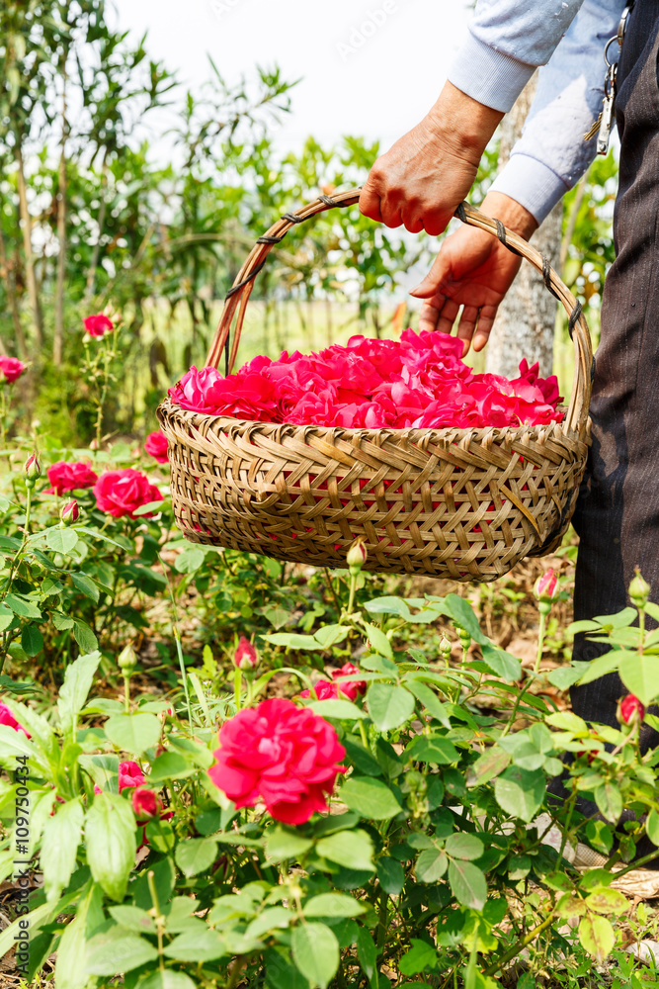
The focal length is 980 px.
straight-line distance the shirt cuff at [489, 74] to the woven bamboo basket at [380, 468] - 41.8 centimeters.
depth of the pile of pink rose petals - 94.7 centimeters.
measured depth of the shirt cuff at [489, 74] - 94.6 centimeters.
distance between the point at [466, 274] and the pile of pink rose petals at [373, 389] - 26.9 centimeters.
3D distance between the point at [21, 794] and the point at [625, 365] - 68.9 centimeters.
farther-by the point at [625, 365] vs the point at [21, 794] - 31.0 centimeters.
the woven bamboo basket distance to camera - 81.5 centimeters.
